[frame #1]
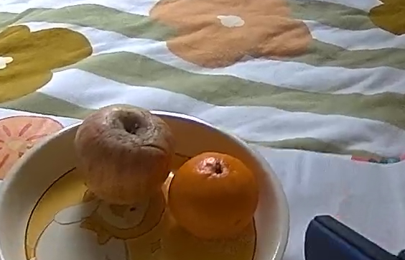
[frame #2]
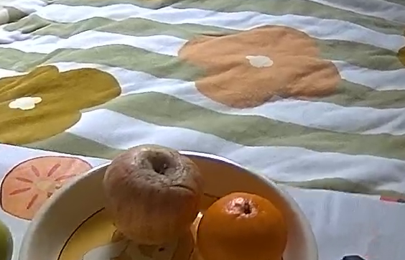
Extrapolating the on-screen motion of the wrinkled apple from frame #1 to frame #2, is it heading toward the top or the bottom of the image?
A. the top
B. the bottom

B

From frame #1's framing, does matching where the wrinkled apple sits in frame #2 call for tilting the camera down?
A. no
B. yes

A

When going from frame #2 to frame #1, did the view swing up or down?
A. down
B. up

A

